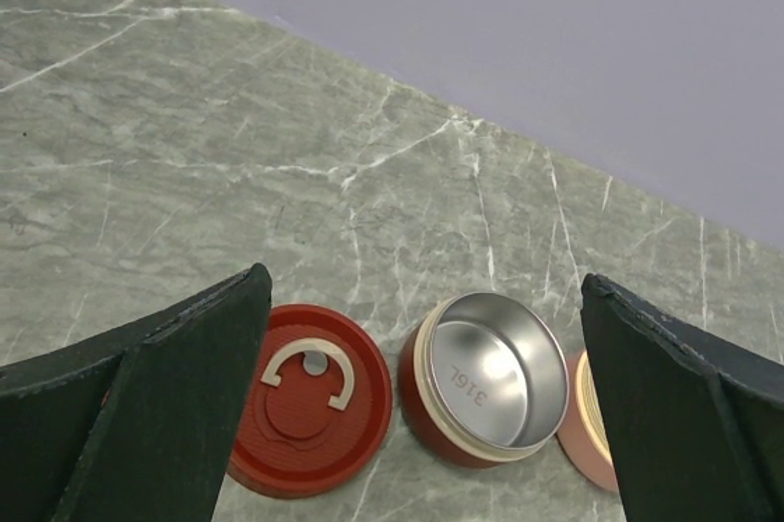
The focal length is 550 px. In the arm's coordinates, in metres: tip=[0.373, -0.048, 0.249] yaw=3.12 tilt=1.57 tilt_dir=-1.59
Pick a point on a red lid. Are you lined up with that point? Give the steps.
Red lid: pixel (317, 406)
Spot straight below the gripper: (249, 472)
Error right in the image ~ 0.031 m
Error up in the image ~ 0.043 m
Image right, in the arm's axes = (cos(yaw), sin(yaw)) = (cos(3.12), sin(3.12)) = (-1.000, 0.022)
Image up, in the arm's axes = (-sin(yaw), cos(yaw)) = (-0.022, -1.000)
Move = error right * image right + error up * image up = 0.031 * (-1.000, 0.022) + 0.043 * (-0.022, -1.000) = (-0.032, -0.042) m
New position = tip + move = (0.373, -0.048) + (-0.032, -0.042) = (0.341, -0.090) m
Length of the move = sqrt((-0.032)**2 + (-0.042)**2) = 0.053 m
Lined up (within 0.02 m)? 0.053 >= 0.02, so no
